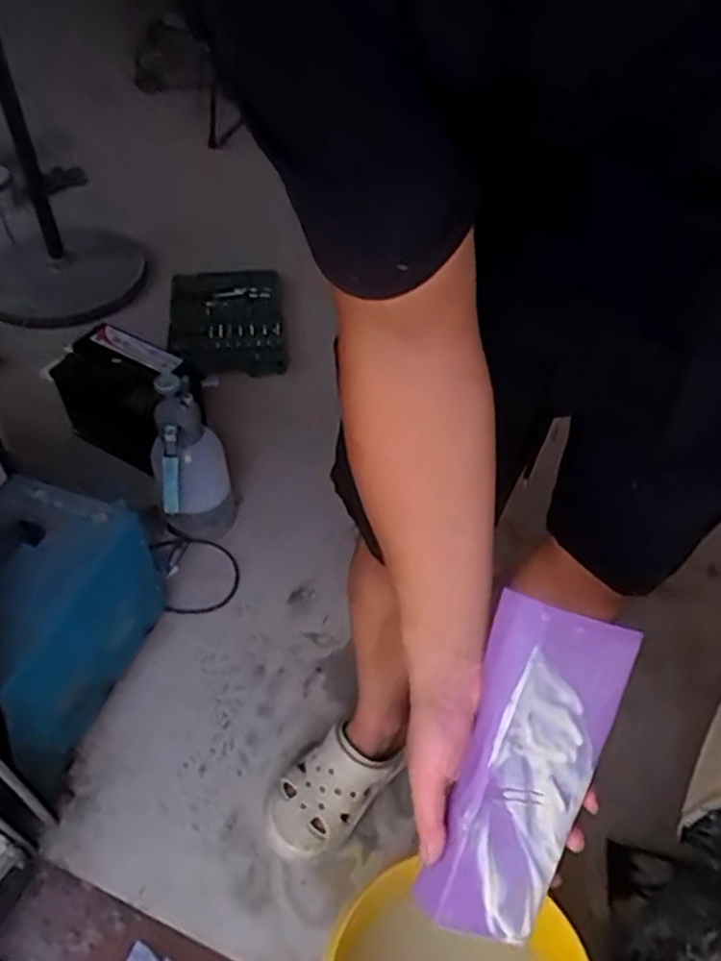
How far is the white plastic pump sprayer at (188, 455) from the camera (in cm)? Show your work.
Edge pixels: (165, 370), (208, 539)
True size: about 29.0 cm
Size in pixels = sqrt((208 - 165)^2 + (539 - 370)^2) = 174 px
Focal length: about 730 px
Distance from the camera = focal length * true size / size in pixels = 730 * 29.0 / 174 = 121.7 cm
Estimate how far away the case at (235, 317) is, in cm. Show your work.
Edge pixels: (168, 330), (285, 330)
True size: about 28.1 cm
Size in pixels = 285 - 168 = 117 px
Distance from the camera = focal length * true size / size in pixels = 730 * 28.1 / 117 = 175.3 cm
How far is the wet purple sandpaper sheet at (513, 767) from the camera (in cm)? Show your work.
Edge pixels: (572, 612), (468, 935)
True size: about 22.6 cm
Size in pixels = sqrt((572 - 468)^2 + (935 - 612)^2) = 339 px
Distance from the camera = focal length * true size / size in pixels = 730 * 22.6 / 339 = 48.7 cm
